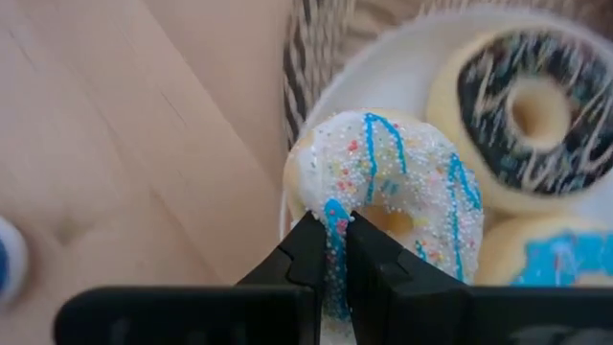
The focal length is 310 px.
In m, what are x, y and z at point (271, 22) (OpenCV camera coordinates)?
(-0.018, -0.076, 0.158)

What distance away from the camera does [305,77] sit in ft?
0.495

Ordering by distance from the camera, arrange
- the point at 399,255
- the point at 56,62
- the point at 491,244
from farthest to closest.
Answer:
the point at 56,62
the point at 491,244
the point at 399,255

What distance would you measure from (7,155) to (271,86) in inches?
4.94

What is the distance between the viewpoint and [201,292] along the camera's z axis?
0.034 meters

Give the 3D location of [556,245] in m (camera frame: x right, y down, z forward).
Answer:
(0.100, 0.030, 0.123)

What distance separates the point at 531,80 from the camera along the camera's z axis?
5.12 inches

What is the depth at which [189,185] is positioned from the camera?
148 millimetres

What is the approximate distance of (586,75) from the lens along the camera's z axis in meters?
0.133

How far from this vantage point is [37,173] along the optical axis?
0.462 ft

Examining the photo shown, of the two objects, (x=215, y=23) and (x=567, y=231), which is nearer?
(x=567, y=231)

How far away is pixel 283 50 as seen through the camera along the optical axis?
0.157 meters

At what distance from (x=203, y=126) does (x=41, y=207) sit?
0.081 meters

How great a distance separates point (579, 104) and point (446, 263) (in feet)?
0.316

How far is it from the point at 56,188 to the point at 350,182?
0.448ft

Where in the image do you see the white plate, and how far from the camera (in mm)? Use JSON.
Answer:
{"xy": [381, 80], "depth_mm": 139}

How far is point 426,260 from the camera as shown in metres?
0.102

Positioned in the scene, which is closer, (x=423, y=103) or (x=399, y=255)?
(x=399, y=255)
